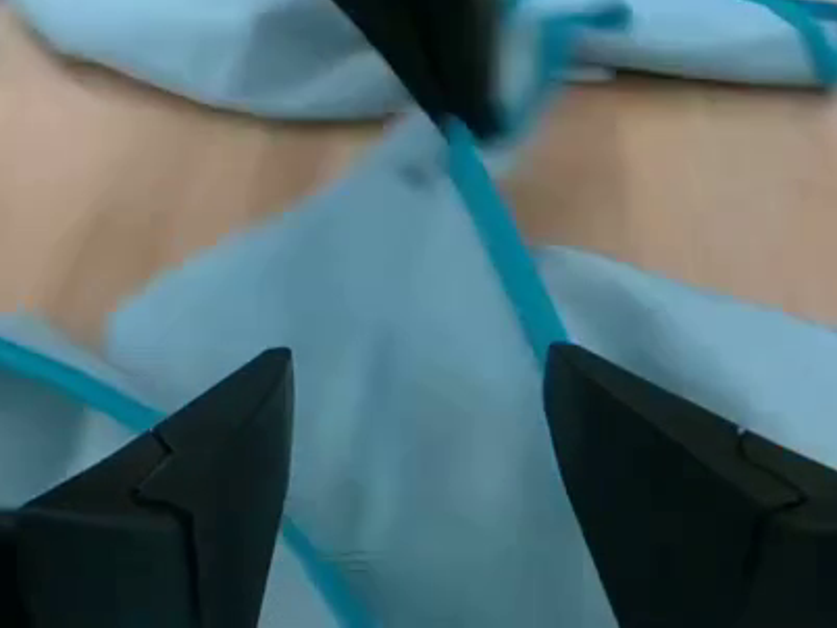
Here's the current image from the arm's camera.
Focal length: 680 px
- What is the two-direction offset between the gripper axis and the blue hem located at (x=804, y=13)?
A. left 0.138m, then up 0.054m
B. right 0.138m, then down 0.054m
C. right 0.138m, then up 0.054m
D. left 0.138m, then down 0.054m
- C.
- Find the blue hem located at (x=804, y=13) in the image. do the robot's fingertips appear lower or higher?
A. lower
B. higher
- A.
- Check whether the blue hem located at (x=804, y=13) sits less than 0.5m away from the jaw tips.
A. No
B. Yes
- B.
